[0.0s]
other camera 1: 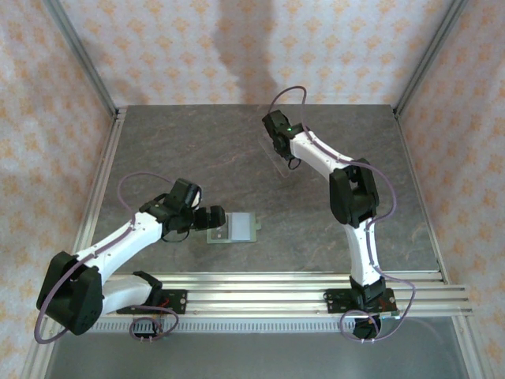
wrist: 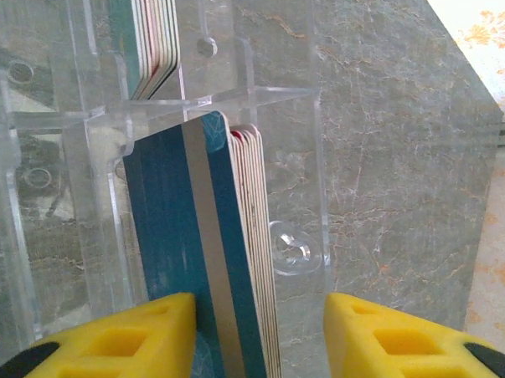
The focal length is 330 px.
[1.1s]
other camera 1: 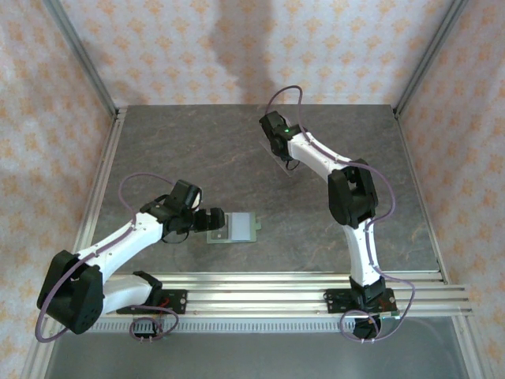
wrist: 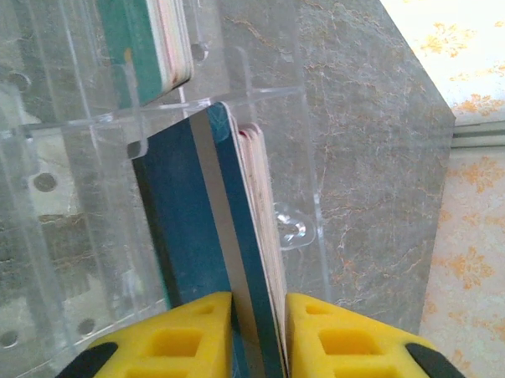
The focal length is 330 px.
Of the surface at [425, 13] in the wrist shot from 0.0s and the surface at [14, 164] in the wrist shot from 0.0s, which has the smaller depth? surface at [14, 164] in the wrist shot from 0.0s
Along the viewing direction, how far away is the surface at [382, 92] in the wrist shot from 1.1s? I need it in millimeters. 334
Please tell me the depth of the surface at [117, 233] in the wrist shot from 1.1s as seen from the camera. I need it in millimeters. 166
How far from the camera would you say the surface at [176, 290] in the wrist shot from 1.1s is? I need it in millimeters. 108
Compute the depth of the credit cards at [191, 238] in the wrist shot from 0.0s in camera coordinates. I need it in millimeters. 88
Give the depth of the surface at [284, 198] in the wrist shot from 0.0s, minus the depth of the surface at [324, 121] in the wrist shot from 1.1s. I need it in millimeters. -55
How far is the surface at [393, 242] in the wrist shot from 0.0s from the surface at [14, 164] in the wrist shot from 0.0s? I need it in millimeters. 287
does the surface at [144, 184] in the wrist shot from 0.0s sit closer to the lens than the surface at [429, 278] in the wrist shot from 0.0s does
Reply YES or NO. YES
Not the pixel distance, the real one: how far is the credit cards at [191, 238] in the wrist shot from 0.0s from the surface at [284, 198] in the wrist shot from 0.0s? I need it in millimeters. 134
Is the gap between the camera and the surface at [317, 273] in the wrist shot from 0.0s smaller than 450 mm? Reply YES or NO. YES
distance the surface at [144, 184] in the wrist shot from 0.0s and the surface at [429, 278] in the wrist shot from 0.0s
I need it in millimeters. 347
